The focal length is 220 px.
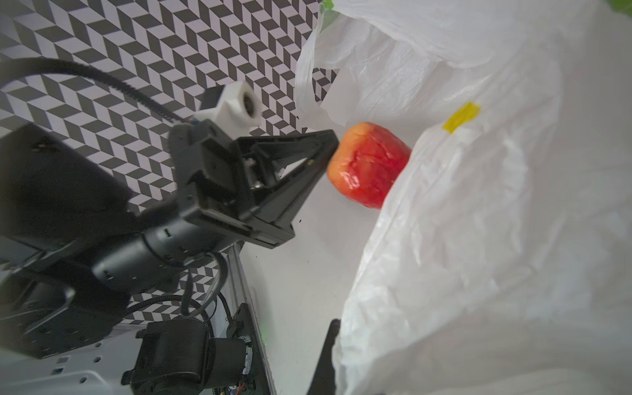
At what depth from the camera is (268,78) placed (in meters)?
0.488

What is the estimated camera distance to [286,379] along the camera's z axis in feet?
0.909

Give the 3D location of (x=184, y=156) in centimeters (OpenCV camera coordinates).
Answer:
(-9.3, -2.5, 14.3)

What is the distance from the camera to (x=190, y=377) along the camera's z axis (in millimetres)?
272

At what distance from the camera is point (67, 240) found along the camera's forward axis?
13.6 cm

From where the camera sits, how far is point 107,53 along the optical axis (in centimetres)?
36.7

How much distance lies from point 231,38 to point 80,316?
46.4 centimetres

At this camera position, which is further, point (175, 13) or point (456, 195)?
point (175, 13)

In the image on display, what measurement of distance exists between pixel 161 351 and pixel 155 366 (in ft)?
0.046

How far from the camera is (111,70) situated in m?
0.377

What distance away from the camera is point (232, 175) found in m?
0.159

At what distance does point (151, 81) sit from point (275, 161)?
39.8 cm

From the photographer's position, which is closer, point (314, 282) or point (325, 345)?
point (325, 345)

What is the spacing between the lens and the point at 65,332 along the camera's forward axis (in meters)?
0.159

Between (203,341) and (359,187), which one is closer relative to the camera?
(359,187)

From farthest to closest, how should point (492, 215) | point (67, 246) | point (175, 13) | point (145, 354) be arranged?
point (175, 13), point (145, 354), point (67, 246), point (492, 215)

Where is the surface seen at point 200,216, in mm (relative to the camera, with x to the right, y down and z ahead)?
(-79, 11, 137)

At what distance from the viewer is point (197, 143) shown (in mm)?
146

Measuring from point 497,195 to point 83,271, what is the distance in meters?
0.243

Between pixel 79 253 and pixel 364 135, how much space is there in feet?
0.699

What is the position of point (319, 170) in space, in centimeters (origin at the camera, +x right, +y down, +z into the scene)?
(-0.7, -2.0, 17.0)

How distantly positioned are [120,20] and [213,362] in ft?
1.691

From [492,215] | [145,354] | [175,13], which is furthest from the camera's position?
[175,13]
